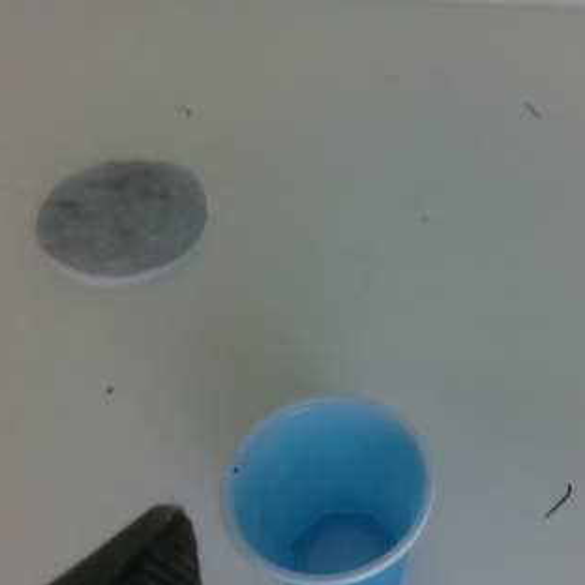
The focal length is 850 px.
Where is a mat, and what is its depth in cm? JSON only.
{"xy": [122, 222], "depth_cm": 45.4}
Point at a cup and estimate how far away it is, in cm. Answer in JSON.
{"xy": [329, 501], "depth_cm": 34.5}
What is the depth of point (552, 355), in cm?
40.5
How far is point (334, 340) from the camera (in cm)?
41.2
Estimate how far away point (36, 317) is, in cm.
42.2
